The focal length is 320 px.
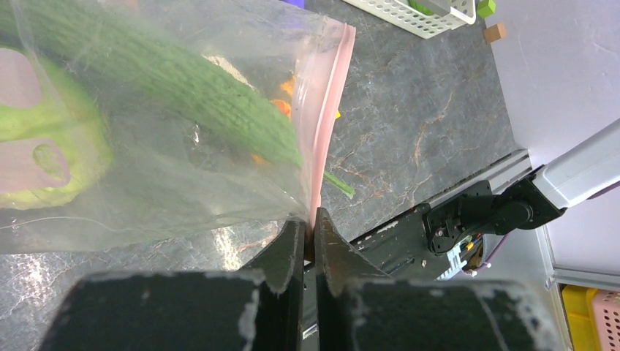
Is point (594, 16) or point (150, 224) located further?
point (594, 16)

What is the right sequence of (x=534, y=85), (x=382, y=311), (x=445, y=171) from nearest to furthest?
1. (x=382, y=311)
2. (x=445, y=171)
3. (x=534, y=85)

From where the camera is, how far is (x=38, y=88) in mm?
243

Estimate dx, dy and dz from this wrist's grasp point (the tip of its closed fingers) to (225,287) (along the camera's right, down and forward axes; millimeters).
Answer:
(-7, -7, -116)

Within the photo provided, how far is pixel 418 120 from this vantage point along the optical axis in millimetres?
502

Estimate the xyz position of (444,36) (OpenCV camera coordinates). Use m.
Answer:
(0.233, -0.252, 0.566)

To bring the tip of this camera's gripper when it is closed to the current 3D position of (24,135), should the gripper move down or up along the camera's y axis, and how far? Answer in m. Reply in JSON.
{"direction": "up", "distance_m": 0.050}

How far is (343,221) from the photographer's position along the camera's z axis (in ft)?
1.31

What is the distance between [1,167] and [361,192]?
350 mm

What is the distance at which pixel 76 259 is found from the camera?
9.76 inches

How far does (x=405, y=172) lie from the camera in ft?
1.55

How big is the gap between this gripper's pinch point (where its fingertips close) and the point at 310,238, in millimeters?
35

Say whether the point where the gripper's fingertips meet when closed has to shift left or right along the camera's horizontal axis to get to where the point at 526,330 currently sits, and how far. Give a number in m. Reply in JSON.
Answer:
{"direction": "right", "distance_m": 0.022}

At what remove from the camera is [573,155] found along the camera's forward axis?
0.38 meters

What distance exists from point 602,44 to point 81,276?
82.5 cm

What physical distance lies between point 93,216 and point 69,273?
0.05 m

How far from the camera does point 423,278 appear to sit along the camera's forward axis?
46.6cm

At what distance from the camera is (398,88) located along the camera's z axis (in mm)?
482

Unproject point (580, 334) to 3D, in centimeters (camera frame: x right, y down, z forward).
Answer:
(58.9, 35.1, 69.7)

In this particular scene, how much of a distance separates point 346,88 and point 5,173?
1.159ft

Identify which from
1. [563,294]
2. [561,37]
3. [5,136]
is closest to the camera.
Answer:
[5,136]

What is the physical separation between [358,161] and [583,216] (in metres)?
0.56

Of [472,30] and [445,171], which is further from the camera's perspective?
[472,30]

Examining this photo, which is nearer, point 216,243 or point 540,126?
point 216,243

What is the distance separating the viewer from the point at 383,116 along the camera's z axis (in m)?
0.46

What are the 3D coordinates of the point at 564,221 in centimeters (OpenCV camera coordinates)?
(54.6, 9.9, 68.4)

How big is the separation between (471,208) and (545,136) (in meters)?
0.32
